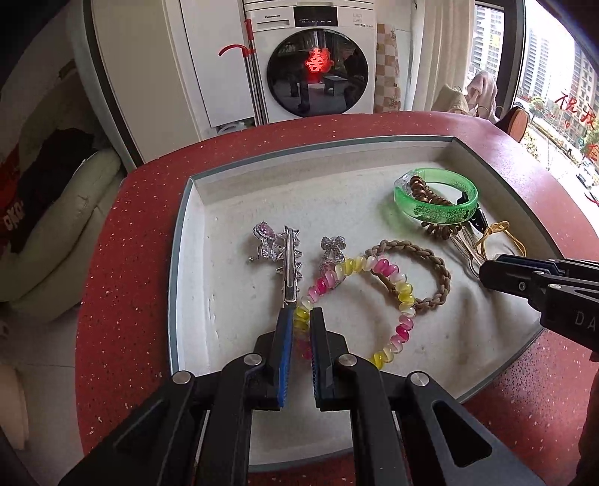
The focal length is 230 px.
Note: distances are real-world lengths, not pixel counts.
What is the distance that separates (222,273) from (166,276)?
54 millimetres

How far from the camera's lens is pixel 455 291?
0.436 feet

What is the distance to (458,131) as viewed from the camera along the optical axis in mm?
290

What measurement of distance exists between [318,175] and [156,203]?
0.186 metres

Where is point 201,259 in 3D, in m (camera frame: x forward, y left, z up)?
(0.167, 0.077, -0.003)

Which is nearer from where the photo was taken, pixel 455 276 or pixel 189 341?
pixel 189 341

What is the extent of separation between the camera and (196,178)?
18.1cm

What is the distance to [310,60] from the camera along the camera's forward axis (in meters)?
0.774

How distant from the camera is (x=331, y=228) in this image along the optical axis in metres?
0.173

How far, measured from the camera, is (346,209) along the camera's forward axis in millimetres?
184

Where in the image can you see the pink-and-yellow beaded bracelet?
[389,273]

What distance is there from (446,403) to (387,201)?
0.167 meters

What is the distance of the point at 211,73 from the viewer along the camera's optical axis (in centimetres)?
73.4

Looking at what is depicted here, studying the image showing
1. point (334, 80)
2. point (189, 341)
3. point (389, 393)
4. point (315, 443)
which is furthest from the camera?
point (334, 80)

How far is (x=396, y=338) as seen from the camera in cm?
11.3

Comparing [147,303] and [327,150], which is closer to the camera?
[147,303]

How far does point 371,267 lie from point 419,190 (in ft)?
0.257

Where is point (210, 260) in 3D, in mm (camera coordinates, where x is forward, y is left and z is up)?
(166, 70, -4)
